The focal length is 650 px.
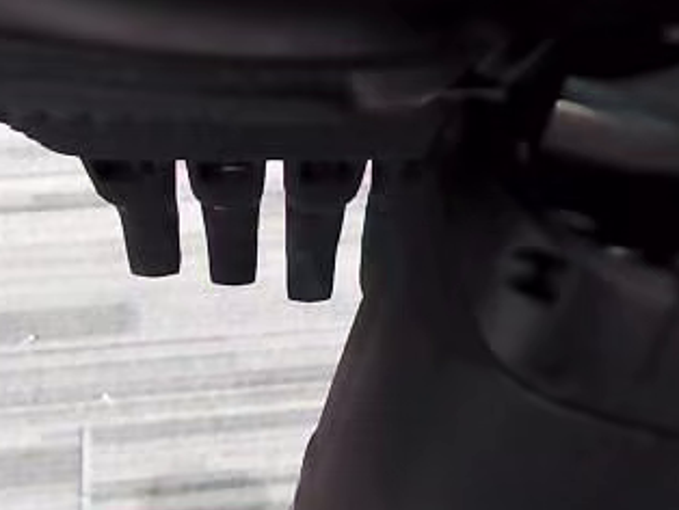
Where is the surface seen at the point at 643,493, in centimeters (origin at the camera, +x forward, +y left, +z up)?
(7.1, -3.2, -2.6)

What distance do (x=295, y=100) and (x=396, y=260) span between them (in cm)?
2.5

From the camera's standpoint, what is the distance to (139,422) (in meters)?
0.587

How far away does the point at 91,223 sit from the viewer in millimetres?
653

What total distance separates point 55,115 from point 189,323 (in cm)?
57.9

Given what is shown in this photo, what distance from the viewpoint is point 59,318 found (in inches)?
24.22

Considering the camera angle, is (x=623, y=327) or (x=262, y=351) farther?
(x=262, y=351)

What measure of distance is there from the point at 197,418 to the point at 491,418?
0.562 metres

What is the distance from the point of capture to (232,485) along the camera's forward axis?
0.576 meters

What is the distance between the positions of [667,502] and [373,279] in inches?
1.64

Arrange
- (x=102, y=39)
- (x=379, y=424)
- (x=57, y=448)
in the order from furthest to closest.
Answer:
(x=57, y=448) > (x=379, y=424) > (x=102, y=39)

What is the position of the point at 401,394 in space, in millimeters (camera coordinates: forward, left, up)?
(78, -7, -17)

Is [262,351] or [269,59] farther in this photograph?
[262,351]

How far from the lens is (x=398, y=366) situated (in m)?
0.077

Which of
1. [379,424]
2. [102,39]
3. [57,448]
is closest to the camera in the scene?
[102,39]

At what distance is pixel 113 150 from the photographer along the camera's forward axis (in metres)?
0.079

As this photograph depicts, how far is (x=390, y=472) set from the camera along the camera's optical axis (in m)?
0.083

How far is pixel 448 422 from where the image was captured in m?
0.073

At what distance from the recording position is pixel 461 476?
0.243 ft

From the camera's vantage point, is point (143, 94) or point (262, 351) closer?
point (143, 94)

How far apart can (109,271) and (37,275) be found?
2.82 inches

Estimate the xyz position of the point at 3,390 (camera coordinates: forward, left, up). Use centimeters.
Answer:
(58.6, 32.0, -12.8)
